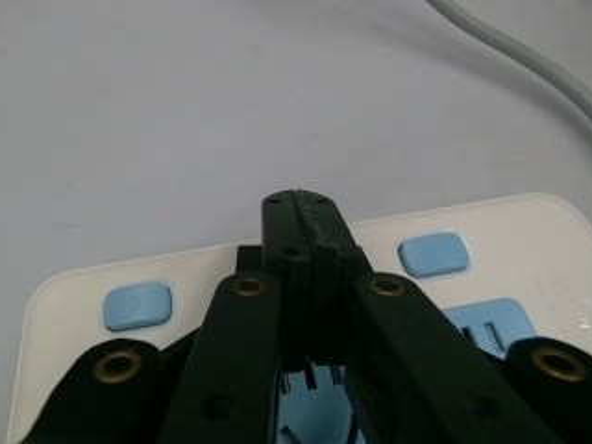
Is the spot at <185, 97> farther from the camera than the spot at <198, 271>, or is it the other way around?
The spot at <185, 97>
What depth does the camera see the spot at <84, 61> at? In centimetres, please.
Around 20.7 cm
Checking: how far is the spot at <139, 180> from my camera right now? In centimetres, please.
Around 16.7 cm
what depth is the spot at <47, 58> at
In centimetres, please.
Around 20.8 cm
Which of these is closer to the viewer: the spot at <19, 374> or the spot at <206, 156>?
The spot at <19, 374>
